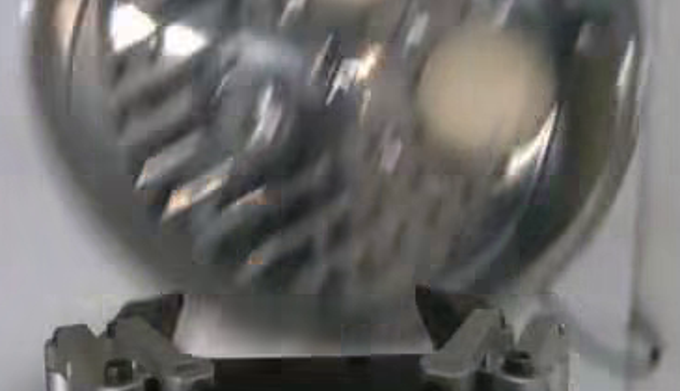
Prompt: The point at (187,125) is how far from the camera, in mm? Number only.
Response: 340

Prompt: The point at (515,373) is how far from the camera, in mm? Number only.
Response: 162

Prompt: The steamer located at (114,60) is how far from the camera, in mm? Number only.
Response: 335

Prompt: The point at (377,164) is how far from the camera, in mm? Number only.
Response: 357

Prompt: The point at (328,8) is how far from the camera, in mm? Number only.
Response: 358

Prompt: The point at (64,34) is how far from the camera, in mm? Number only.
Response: 295

